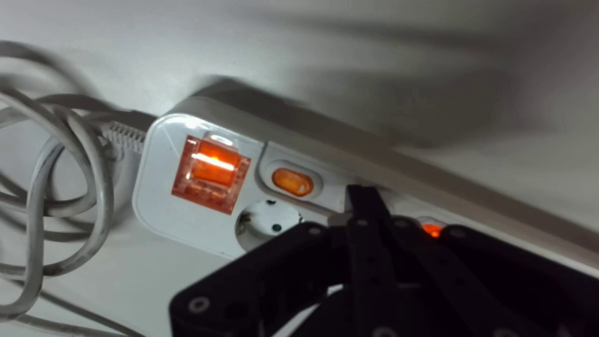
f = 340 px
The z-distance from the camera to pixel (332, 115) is 19.8 centimeters.
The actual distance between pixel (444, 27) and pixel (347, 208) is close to 10.7 centimeters.
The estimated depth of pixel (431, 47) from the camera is 18.1 centimeters.
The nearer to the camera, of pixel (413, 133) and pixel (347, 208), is pixel (347, 208).
